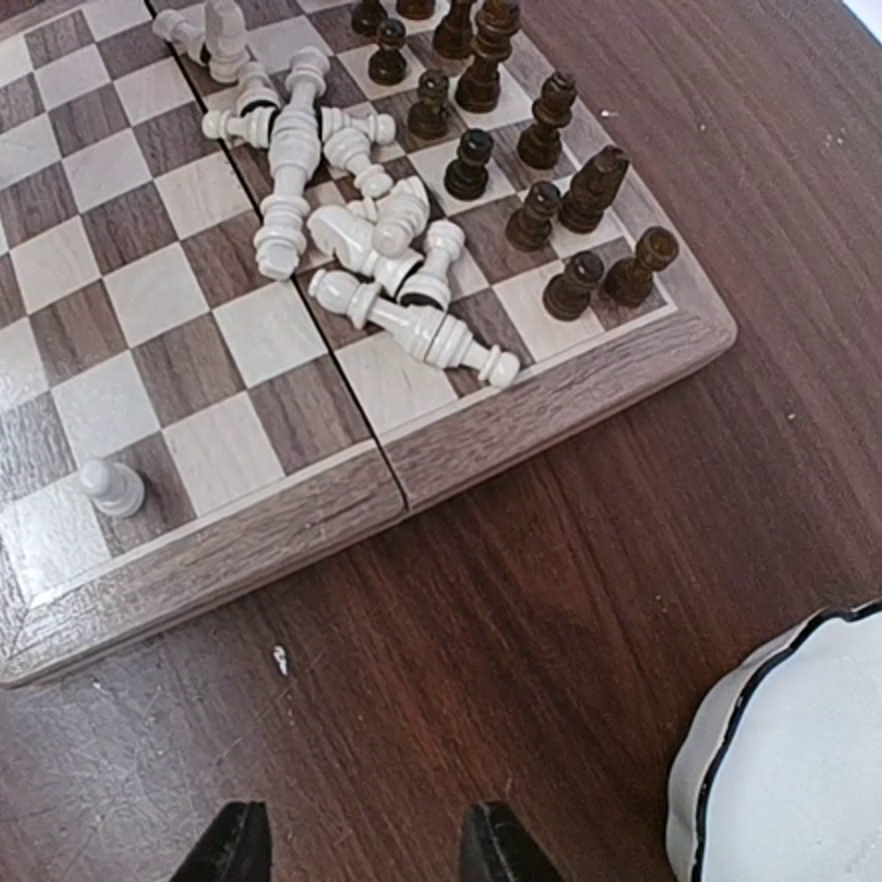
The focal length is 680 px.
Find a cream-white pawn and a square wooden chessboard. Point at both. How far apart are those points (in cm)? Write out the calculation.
Cream-white pawn: at (431, 335), depth ≈ 20.0 cm
Square wooden chessboard: at (85, 311), depth ≈ 21.3 cm
Difference across the image ≈ 11.5 cm
Depth difference = 21.3 - 20.0 = 1.3 cm
Distance = sqrt(difference across the image^2 + depth difference^2) = sqrt(11.5^2 + 1.3^2) = 11.6 cm
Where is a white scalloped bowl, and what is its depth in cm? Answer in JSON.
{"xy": [817, 785], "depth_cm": 20.0}
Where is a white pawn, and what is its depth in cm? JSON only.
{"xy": [115, 489], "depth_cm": 19.2}
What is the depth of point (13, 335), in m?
0.211
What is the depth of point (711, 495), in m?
0.232
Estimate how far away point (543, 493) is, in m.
0.230
